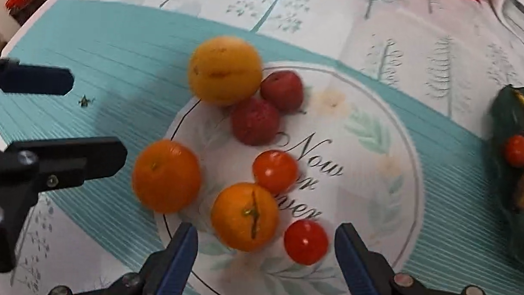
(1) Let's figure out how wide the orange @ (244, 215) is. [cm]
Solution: Close to 4 centimetres.
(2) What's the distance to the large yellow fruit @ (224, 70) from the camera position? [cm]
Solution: Approximately 16 centimetres.
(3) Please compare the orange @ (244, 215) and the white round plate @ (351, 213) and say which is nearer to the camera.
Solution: The orange is in front.
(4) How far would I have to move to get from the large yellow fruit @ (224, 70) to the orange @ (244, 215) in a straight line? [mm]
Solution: Best guess: 89 millimetres.
